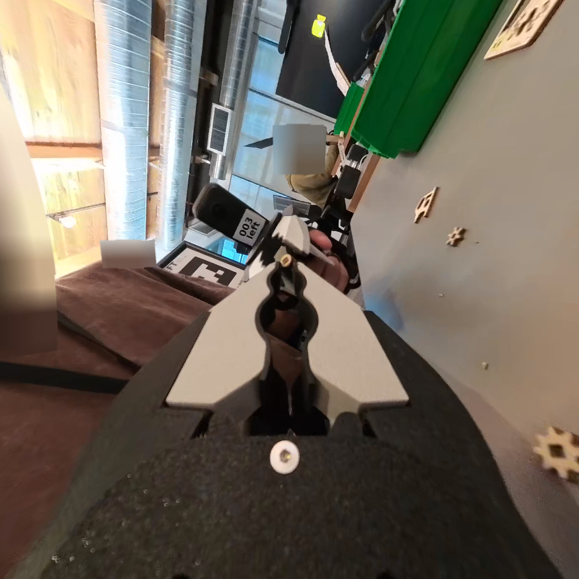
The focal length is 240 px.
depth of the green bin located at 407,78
I'd say 31.5 centimetres.
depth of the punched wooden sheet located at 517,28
I'd say 21.1 centimetres.
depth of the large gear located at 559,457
I'd say 8.2 centimetres.
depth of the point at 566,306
I'd say 9.7 centimetres.
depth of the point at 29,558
I'd say 4.1 centimetres.
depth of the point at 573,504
I'd say 7.5 centimetres.
